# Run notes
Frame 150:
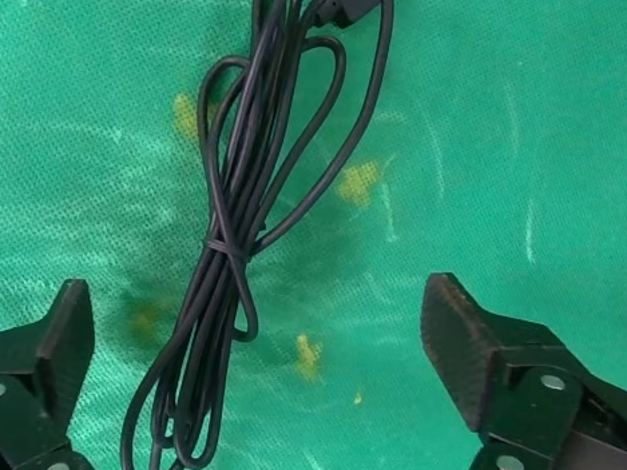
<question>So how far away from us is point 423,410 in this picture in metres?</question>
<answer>0.211 meters</answer>
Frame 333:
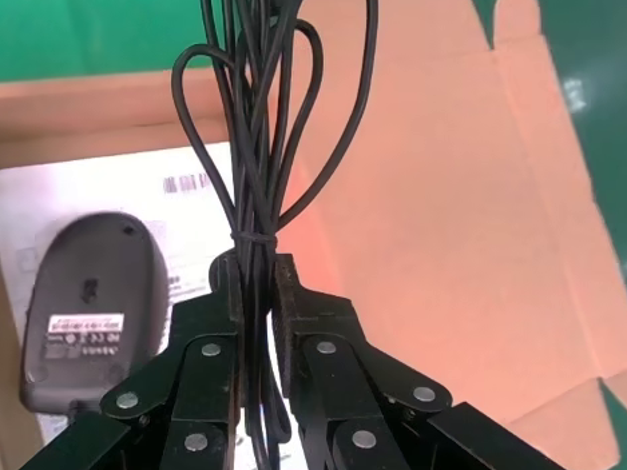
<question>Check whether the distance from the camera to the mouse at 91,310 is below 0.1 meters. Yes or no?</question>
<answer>no</answer>
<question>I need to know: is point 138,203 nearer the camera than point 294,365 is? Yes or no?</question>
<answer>no</answer>
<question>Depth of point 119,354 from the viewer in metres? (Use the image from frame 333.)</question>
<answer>0.247 meters</answer>
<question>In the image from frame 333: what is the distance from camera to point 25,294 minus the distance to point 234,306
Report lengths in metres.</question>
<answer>0.144 meters</answer>
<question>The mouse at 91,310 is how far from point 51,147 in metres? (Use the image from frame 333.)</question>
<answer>0.101 meters</answer>
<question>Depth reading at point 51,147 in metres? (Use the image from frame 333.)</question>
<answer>0.297 meters</answer>
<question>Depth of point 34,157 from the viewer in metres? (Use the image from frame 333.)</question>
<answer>0.290 meters</answer>
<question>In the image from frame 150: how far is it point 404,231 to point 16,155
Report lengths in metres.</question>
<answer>0.120 meters</answer>
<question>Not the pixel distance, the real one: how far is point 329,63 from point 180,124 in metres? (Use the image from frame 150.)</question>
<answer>0.048 meters</answer>
